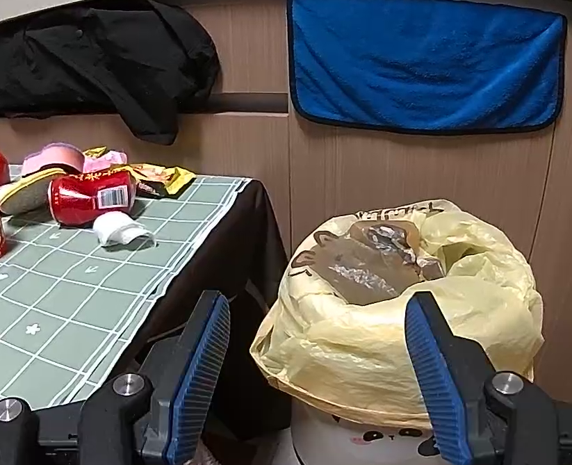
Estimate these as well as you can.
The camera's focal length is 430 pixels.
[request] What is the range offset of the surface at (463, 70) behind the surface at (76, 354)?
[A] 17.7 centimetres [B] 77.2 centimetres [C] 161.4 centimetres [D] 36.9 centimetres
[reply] [A]
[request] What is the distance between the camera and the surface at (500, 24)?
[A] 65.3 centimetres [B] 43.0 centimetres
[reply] [B]
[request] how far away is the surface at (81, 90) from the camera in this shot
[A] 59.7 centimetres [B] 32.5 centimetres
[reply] [A]
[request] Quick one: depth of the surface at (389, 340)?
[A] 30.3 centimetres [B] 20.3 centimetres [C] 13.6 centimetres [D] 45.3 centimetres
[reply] [A]
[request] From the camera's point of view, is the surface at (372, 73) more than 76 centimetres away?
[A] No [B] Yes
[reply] [A]
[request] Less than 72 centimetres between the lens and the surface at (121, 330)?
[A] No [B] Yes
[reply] [B]
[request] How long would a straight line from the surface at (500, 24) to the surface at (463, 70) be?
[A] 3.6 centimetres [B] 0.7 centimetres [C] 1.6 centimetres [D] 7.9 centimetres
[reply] [D]
